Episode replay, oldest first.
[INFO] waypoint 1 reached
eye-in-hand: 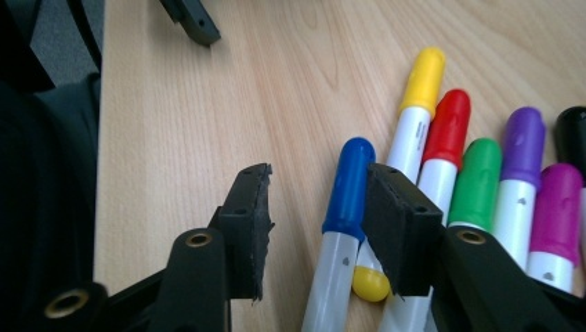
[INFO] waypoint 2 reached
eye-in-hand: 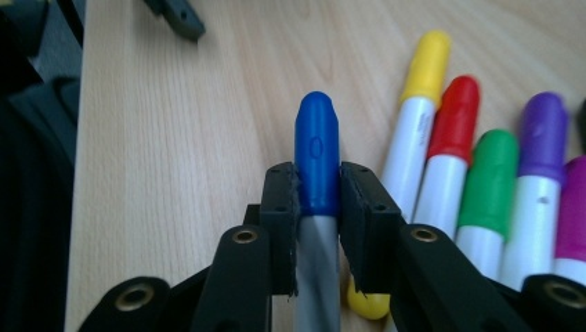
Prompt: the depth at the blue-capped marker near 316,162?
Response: The camera is 9.7 cm from the blue-capped marker near 316,162.

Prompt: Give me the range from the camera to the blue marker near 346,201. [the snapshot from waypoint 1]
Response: It's 12.3 cm away.

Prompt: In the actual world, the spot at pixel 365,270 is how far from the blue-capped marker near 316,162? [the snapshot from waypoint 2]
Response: About 3.7 cm, straight-line.

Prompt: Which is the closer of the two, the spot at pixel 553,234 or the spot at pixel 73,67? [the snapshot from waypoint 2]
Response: The spot at pixel 553,234 is in front.

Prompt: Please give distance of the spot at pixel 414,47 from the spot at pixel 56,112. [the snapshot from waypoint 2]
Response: The distance is about 22.5 cm.

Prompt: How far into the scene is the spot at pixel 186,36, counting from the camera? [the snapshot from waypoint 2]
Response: 16.1 cm, roughly.

